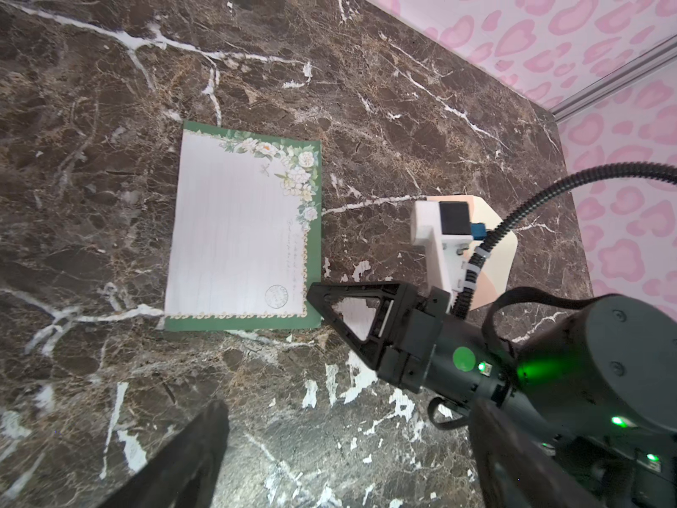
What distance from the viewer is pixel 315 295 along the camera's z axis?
0.239 meters

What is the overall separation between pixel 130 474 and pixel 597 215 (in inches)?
36.51

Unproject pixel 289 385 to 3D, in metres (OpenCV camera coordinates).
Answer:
(-0.045, 0.112, 0.263)

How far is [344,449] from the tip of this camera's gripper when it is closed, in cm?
22.1

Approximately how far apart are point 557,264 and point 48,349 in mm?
731

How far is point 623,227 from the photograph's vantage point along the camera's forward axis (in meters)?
0.623

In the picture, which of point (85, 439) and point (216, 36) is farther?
point (216, 36)

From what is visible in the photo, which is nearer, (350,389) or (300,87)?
(350,389)

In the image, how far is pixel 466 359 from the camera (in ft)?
0.634

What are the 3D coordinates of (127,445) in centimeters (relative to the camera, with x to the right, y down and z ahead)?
(-14.7, 12.5, 20.3)

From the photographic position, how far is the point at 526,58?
579mm

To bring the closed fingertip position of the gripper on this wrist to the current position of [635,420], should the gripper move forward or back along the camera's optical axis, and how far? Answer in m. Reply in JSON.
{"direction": "forward", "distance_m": 0.024}

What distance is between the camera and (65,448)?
0.189 meters

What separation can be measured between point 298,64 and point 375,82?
117 mm

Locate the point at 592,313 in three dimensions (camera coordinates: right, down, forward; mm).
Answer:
(126, 28, 137)

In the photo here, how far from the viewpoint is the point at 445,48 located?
0.508 m

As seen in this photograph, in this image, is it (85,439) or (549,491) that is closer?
(549,491)

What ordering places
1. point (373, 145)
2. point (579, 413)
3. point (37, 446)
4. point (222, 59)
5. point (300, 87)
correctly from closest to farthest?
1. point (579, 413)
2. point (37, 446)
3. point (222, 59)
4. point (300, 87)
5. point (373, 145)

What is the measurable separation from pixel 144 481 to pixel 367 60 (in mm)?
460

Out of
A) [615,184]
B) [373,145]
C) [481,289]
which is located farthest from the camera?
[615,184]

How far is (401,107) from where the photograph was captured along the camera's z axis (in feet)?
1.362

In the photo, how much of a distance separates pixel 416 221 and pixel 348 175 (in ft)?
0.445

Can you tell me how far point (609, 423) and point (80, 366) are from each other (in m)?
0.311

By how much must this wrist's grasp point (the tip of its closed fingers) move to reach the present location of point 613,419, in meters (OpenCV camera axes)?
(0.125, 0.021, 0.033)

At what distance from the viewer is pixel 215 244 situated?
25.5cm

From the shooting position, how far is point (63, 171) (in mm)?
215

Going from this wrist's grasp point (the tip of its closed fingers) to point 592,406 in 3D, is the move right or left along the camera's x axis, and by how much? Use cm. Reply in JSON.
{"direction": "right", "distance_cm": 12.0}
